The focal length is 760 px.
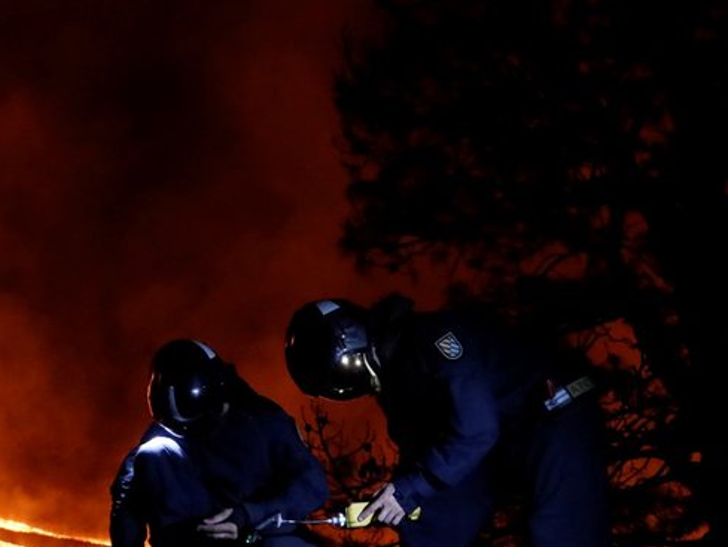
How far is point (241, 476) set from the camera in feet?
13.9

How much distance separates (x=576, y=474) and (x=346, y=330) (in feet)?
4.03

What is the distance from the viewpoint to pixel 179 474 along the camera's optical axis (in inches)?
162

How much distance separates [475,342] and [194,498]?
1.78 metres

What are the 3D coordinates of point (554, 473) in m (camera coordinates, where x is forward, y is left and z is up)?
(3.57, -0.84, -0.91)

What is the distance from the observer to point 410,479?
347 centimetres

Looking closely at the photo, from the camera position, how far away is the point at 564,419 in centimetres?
367

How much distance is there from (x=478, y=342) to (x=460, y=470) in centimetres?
62

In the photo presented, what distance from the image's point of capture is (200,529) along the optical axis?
154 inches

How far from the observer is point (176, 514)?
159 inches

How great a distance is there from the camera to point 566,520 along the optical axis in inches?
138

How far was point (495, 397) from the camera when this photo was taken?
370cm

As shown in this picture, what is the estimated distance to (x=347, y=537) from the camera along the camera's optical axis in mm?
6429

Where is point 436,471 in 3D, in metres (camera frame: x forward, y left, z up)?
(3.44, -0.32, -0.89)

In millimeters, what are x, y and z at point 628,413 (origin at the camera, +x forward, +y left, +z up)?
(6080, -1955, -1070)
